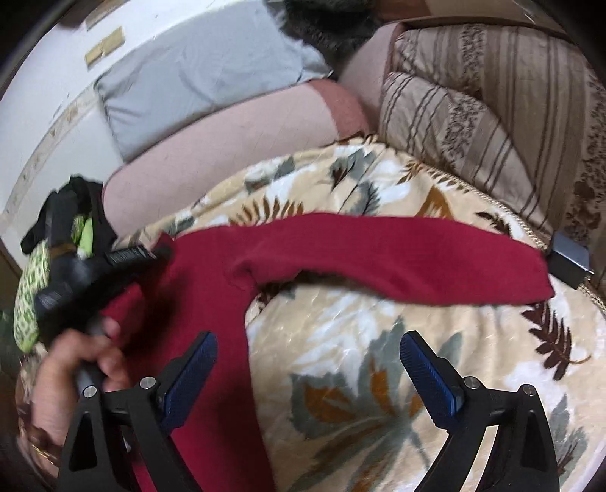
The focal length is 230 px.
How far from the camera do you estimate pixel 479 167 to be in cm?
27.2

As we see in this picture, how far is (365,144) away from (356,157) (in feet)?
0.264

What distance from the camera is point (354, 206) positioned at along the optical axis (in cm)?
32.7

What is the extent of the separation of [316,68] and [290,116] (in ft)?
0.813

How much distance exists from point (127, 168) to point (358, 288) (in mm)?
655

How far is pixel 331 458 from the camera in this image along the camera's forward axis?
5.31 inches

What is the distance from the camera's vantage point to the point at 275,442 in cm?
15.4

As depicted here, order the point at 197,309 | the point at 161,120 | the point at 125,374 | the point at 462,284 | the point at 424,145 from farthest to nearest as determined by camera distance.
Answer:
the point at 161,120
the point at 424,145
the point at 197,309
the point at 462,284
the point at 125,374

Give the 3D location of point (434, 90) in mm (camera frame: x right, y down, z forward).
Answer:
(250, -342, 298)

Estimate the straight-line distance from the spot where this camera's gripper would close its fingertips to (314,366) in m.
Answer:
0.083

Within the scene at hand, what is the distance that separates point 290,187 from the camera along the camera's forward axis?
0.402m

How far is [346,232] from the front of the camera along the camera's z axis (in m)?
0.269

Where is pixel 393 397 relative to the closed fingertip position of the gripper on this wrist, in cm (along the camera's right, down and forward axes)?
(6.9, 6.5, 2.6)

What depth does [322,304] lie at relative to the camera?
0.777ft

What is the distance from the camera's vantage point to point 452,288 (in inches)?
7.48

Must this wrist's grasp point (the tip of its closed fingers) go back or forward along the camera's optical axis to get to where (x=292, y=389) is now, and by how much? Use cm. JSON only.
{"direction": "forward", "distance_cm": 5.6}

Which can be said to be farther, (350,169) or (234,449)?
(350,169)

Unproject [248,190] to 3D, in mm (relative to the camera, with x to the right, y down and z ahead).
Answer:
(-119, -164, 466)

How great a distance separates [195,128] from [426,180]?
52.2cm

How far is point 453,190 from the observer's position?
0.296 metres

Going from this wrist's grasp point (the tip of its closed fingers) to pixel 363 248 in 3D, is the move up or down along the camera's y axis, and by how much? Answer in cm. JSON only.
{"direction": "up", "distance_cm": 5.8}

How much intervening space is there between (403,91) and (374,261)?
0.413m

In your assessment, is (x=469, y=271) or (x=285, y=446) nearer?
(x=285, y=446)

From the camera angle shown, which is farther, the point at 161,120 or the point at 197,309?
the point at 161,120

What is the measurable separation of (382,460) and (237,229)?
0.353 meters

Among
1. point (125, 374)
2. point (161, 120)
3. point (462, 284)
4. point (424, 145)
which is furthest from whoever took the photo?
point (161, 120)

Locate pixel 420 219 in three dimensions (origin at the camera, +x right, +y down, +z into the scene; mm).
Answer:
(137, -58, 248)
